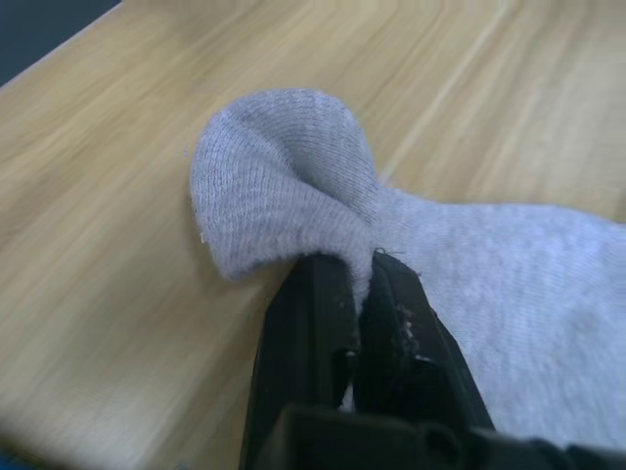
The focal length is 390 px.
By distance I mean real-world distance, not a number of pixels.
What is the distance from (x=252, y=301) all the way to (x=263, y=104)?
0.053 m

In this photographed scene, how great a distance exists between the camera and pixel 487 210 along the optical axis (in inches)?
4.26

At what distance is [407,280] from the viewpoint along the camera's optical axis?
0.248 ft

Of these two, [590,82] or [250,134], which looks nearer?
[250,134]

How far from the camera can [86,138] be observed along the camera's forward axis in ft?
0.433

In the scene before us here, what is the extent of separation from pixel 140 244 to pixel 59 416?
0.160 ft

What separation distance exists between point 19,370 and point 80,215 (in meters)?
0.046

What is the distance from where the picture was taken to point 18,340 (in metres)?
0.101

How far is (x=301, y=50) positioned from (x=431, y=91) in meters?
0.057

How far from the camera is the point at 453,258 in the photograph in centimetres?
9.9

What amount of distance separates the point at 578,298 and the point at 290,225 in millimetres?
73

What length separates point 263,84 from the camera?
0.152 metres

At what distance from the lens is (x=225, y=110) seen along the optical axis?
0.099 m

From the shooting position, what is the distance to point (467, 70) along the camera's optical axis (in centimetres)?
16.8

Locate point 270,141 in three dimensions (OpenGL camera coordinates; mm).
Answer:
(-10, 23, -98)

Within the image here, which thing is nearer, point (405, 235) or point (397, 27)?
point (405, 235)

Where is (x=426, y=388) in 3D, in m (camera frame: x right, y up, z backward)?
(0.019, -0.025, -0.063)

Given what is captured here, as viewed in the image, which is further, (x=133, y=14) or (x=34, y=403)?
(x=133, y=14)

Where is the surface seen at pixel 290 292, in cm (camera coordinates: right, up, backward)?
(-0.4, -1.1, -7.2)

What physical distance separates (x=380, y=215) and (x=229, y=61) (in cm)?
9.6

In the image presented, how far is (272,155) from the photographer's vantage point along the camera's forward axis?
97mm
